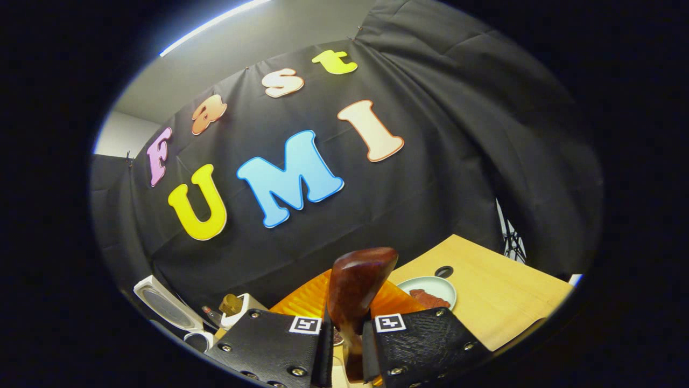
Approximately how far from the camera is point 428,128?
0.636m

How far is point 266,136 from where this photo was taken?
598mm

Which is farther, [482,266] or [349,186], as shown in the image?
[349,186]

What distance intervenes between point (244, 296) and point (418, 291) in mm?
544

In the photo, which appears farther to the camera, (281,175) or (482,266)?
(281,175)

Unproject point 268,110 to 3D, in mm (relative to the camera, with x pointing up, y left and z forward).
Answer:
(421, 332, 604)

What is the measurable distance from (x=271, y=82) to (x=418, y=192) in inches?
35.44

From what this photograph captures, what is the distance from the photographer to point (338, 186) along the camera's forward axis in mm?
623

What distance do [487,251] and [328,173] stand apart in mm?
606

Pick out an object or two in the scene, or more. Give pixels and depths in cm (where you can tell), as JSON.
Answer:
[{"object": "wooden spoon", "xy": [358, 285], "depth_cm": 6.1}, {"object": "white chopstick holder", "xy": [237, 311]}, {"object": "pale plate", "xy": [444, 285], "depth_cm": 32.3}, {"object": "wooden table", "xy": [500, 297]}]

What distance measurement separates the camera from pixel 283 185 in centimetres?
60.2

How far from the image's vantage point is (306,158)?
617 millimetres

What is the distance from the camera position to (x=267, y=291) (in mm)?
562

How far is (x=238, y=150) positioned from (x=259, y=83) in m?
0.438

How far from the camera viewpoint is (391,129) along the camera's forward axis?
64.3 cm

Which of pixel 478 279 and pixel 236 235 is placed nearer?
pixel 478 279

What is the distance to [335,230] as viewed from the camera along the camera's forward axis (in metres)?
0.612

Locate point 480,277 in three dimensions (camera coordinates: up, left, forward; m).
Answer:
(-0.223, -0.327, 0.278)
